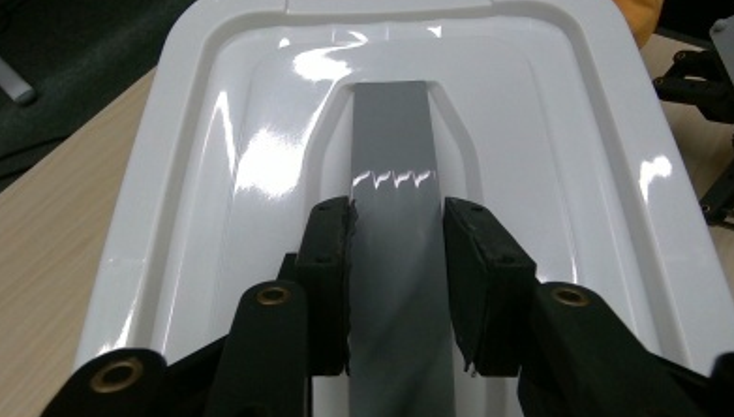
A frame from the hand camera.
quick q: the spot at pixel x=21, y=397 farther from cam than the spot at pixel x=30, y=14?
nope

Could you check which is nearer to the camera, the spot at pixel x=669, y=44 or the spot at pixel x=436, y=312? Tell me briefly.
The spot at pixel x=436, y=312, I think.

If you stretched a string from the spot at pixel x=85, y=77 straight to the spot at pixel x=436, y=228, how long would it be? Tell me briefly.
Around 171.7 centimeters.

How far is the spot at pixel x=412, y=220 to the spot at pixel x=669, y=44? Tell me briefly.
Close to 43.7 centimeters.

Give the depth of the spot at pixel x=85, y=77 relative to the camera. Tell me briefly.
141.2 centimeters, roughly.

